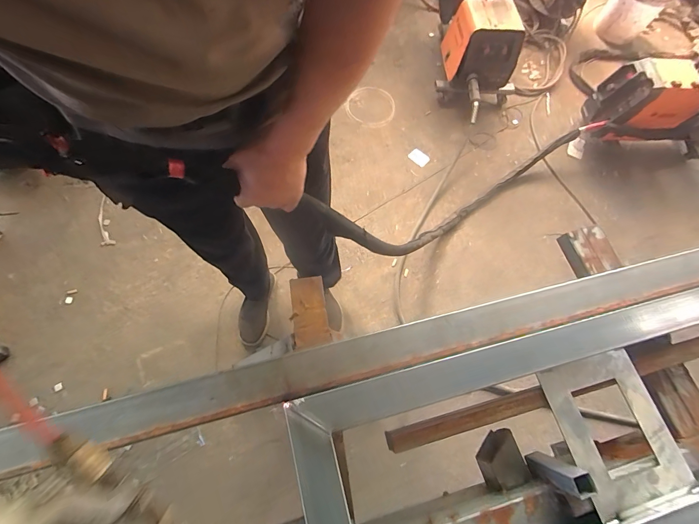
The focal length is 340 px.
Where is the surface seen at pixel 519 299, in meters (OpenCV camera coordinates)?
(0.199, 0.044, 0.403)

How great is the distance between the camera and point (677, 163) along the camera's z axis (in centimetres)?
148.4

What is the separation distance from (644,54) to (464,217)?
126.1 cm

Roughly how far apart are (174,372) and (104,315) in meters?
0.329

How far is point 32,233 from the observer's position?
46.53 inches

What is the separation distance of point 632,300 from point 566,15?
6.030 feet

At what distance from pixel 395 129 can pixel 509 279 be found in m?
0.806

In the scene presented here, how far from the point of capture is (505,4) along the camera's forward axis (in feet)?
4.455

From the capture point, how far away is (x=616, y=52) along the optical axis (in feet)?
5.540

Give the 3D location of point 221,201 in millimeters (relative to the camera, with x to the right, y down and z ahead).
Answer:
(-244, -114, 627)

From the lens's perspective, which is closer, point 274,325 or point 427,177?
point 274,325

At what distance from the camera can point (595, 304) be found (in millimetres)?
404

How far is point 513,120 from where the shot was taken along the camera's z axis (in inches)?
60.93

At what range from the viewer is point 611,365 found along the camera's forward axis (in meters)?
0.404

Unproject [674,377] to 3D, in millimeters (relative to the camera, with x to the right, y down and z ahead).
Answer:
(400, 142, 431)

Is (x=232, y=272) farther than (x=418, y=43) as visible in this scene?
No

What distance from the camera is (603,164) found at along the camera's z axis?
1.518 m

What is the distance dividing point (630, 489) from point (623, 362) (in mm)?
128

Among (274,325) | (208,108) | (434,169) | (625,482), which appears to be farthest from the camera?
(434,169)

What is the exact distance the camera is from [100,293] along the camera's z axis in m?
1.142

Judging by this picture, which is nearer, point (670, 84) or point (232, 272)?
point (232, 272)

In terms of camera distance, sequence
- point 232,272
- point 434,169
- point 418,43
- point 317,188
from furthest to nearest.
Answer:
1. point 418,43
2. point 434,169
3. point 232,272
4. point 317,188

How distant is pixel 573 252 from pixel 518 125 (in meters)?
1.301
